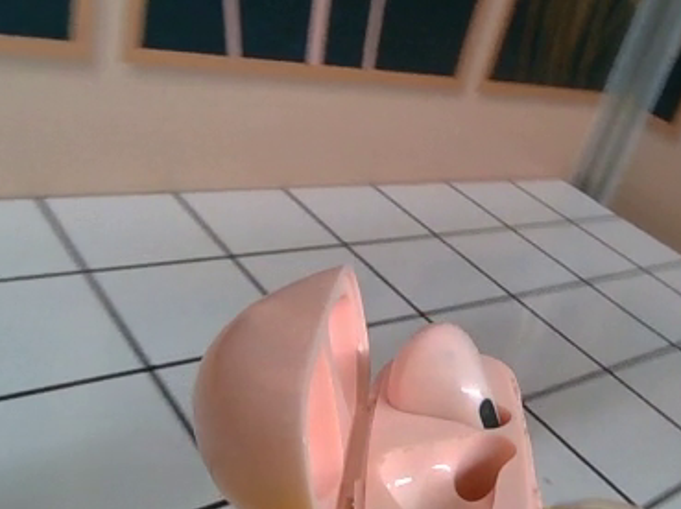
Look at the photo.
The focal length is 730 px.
**In a mirror-image copy of this picture, where would the earbud at pixel x=438, y=375 be relative to the lid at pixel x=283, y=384: right or left?**
left

**If a cursor moved straight across the picture from left to right, would it pass the lid before the earbud at pixel x=438, y=375?**
yes

